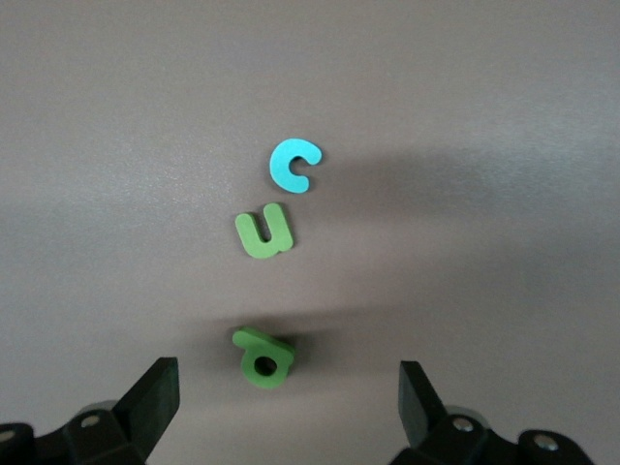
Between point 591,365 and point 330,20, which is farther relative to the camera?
point 591,365

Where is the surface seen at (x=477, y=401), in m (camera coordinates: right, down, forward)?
(0.088, 0.088, 0.199)

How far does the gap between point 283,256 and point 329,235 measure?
0.025m

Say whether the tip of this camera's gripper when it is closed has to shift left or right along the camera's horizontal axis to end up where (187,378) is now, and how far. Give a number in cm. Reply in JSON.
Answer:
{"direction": "left", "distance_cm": 5.6}

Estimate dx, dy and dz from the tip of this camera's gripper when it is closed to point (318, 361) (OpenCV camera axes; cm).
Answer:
(1.3, 0.3, 3.2)

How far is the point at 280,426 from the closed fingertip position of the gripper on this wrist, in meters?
0.055

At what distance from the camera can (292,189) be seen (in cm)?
17.8

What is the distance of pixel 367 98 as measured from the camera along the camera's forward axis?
0.180 m

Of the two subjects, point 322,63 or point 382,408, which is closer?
point 322,63

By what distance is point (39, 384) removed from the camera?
19.7 centimetres

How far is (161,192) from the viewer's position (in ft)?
0.607

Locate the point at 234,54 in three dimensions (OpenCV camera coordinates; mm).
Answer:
(-37, -86, 177)

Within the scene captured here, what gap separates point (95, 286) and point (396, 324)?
0.511 ft

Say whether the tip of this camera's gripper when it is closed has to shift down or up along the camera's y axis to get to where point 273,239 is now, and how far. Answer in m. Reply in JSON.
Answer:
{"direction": "up", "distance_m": 0.061}

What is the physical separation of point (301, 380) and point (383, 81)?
156 mm

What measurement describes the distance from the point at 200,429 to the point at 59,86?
0.187 meters

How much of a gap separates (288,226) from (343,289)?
0.043 metres

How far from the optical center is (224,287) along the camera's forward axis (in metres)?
0.191

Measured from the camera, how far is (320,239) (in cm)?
18.8

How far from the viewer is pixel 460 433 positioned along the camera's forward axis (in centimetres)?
10.0

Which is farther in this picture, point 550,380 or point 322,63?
point 550,380

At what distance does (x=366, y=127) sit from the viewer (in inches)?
7.14

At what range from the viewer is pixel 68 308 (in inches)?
7.56

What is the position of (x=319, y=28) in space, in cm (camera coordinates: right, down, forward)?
(0.3, -9.8, 17.6)

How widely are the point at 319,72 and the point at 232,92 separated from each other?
4.2 centimetres
